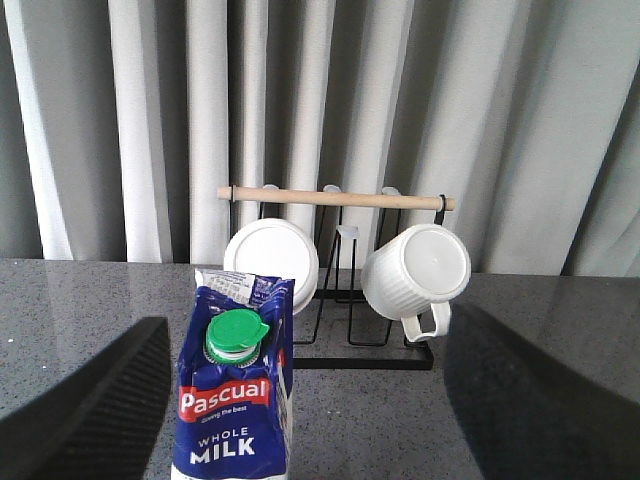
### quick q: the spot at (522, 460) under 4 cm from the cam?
No.

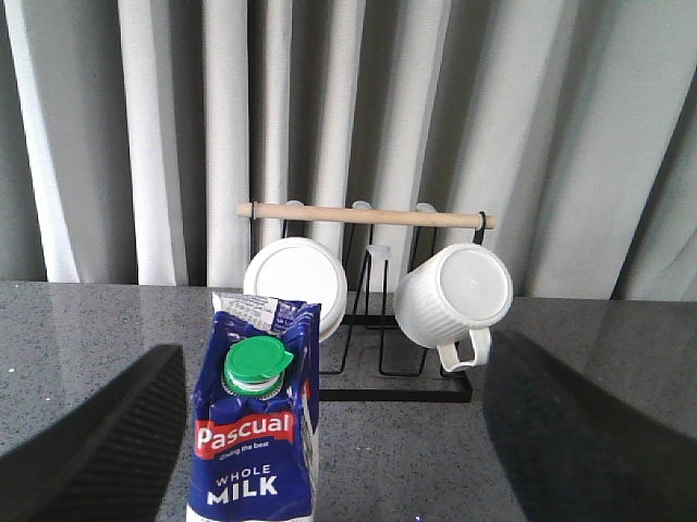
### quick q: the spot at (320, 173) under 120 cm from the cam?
Yes.

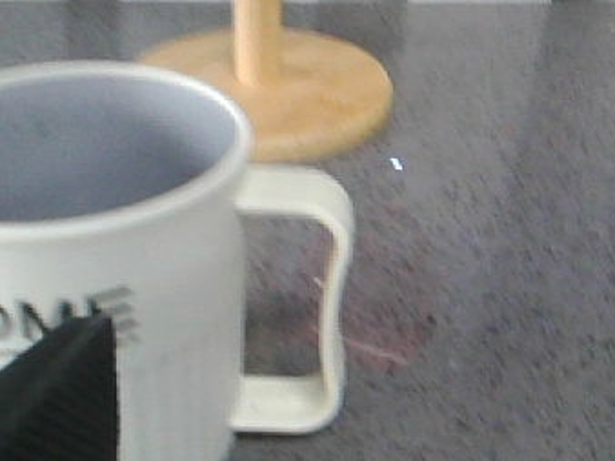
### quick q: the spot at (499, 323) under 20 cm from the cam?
No.

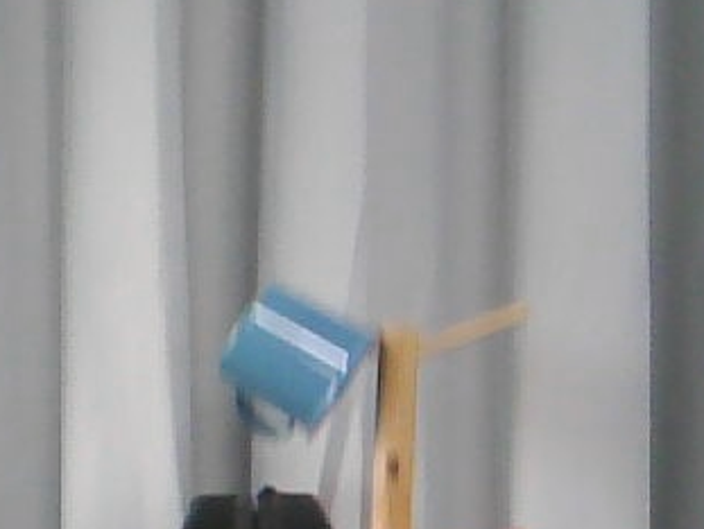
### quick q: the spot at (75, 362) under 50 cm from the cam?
No.

